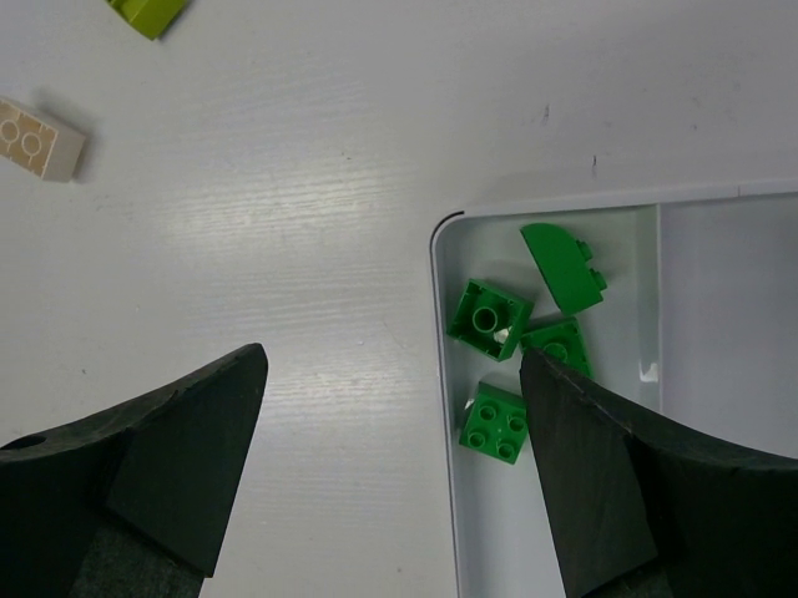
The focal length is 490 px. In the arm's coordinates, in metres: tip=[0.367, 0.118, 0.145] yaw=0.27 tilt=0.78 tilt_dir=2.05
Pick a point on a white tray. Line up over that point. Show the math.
White tray: pixel (691, 335)
Spot straight below the gripper: (436, 313)
Error right in the picture: about 0.128 m
Error up in the picture: about -0.014 m
Picture right, in the arm's axes = (cos(yaw), sin(yaw)) = (cos(0.27), sin(0.27)) = (0.964, 0.267)
Picture up, in the arm's axes = (-sin(yaw), cos(yaw)) = (-0.267, 0.964)
Move = error right * picture right + error up * picture up = 0.128 * (0.964, 0.267) + (-0.014) * (-0.267, 0.964) = (0.127, 0.021) m
Goal = tip + move = (0.367, 0.118) + (0.127, 0.021) = (0.494, 0.139) m
Distance to move = sqrt(0.127^2 + 0.021^2) = 0.129 m
Lined up to begin with (within 0.02 m)? 0.129 >= 0.02, so no
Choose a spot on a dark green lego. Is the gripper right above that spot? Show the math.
Dark green lego: pixel (491, 317)
Spot straight below the gripper: (436, 313)
Error right in the picture: about 0.026 m
Error up in the picture: about -0.004 m
Picture right, in the arm's axes = (cos(yaw), sin(yaw)) = (cos(0.27), sin(0.27)) = (0.964, 0.267)
Picture up, in the arm's axes = (-sin(yaw), cos(yaw)) = (-0.267, 0.964)
Move = error right * picture right + error up * picture up = 0.026 * (0.964, 0.267) + (-0.004) * (-0.267, 0.964) = (0.026, 0.003) m
Goal = tip + move = (0.367, 0.118) + (0.026, 0.003) = (0.393, 0.121) m
Distance to move = sqrt(0.026^2 + 0.003^2) = 0.026 m
Lined up (within 0.02 m)? 0.026 >= 0.02, so no
